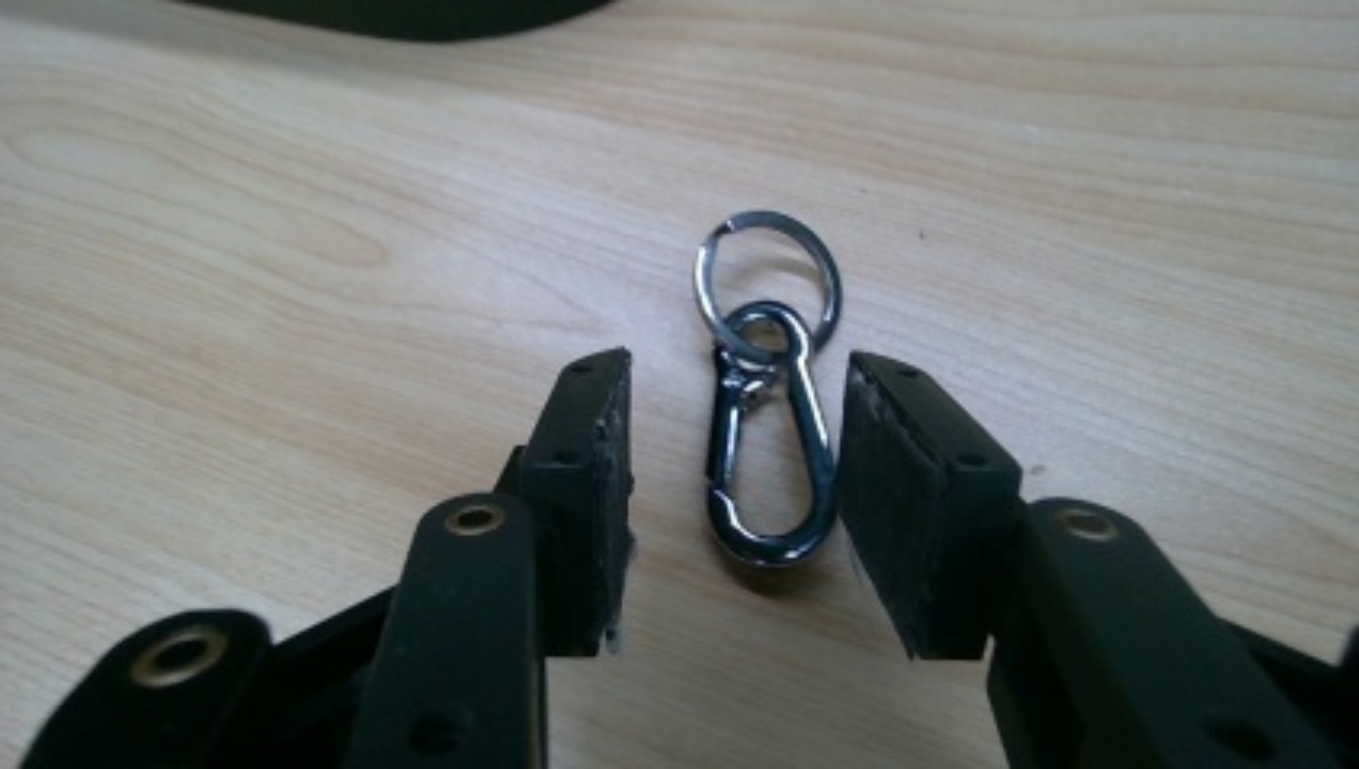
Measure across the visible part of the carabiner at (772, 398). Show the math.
Real size ≈ 4.9 cm
Opposite edges: (772, 302), (772, 565)
Size in the image = 565 - 302 = 263 px
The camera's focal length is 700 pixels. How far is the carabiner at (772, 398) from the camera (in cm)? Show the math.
Depth = focal length * real size / size in the image = 700 * 4.9 / 263 = 13.0 cm
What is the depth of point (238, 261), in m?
0.148
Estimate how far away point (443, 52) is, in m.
0.168
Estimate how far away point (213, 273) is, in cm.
14.8
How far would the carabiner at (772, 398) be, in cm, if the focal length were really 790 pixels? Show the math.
Depth = focal length * real size / size in the image = 790 * 4.9 / 263 = 14.7 cm
